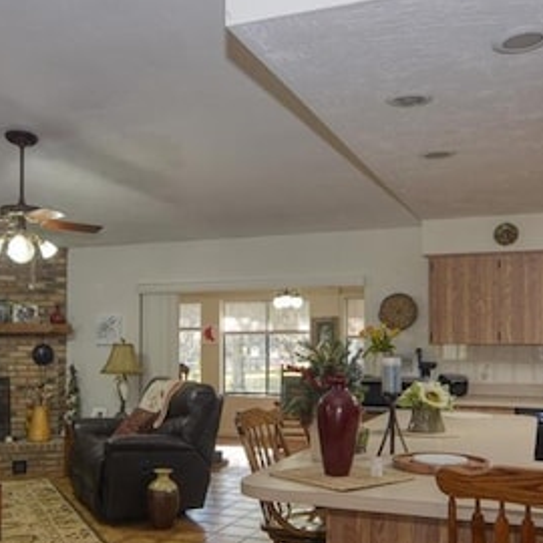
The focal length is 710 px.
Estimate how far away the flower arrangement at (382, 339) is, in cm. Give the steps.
Edges: (360, 335), (398, 335)
Real size ≈ 16.0 cm
Size in pixels = 398 - 360 = 38 px
Depth = focal length * real size / size in pixels = 710 * 16.0 / 38 = 298.9 cm
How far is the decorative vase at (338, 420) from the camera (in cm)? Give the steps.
Edges: (338, 376), (338, 477)
Real size ≈ 35.3 cm
Size in pixels = 477 - 376 = 101 px
Depth = focal length * real size / size in pixels = 710 * 35.3 / 101 = 248.1 cm
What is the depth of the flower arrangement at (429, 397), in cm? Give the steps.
Edges: (399, 397), (453, 399)
Real size ≈ 26.8 cm
Size in pixels = sqrt((453 - 399)^2 + (399 - 397)^2) = 54 px
Depth = focal length * real size / size in pixels = 710 * 26.8 / 54 = 352.4 cm
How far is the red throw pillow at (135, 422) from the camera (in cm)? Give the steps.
Edges: (113, 434), (156, 416)
Real size ≈ 39.7 cm
Size in pixels = sqrt((156 - 113)^2 + (434 - 416)^2) = 47 px
Depth = focal length * real size / size in pixels = 710 * 39.7 / 47 = 599.7 cm
